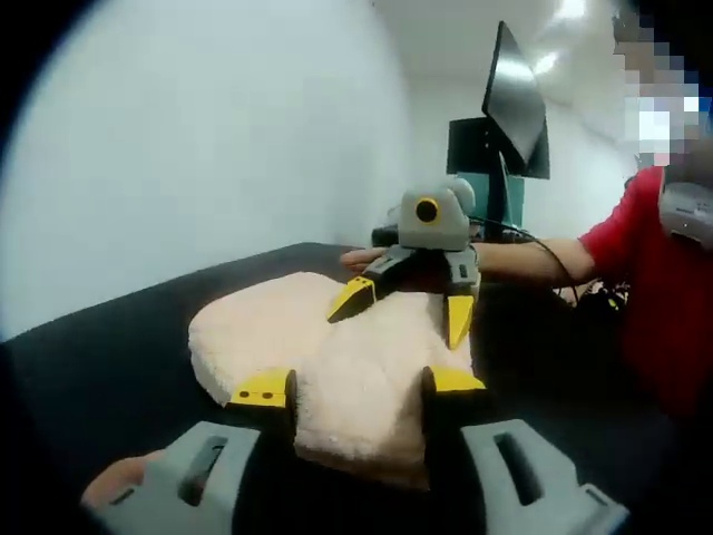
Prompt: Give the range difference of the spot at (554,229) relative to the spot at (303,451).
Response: roughly 135.4 centimeters

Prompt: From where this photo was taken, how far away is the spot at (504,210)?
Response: roughly 69.7 centimeters

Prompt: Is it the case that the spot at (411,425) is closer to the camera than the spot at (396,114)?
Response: yes

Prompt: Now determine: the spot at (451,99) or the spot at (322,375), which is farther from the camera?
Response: the spot at (451,99)

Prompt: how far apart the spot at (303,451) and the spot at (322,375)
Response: roughly 4.6 centimeters

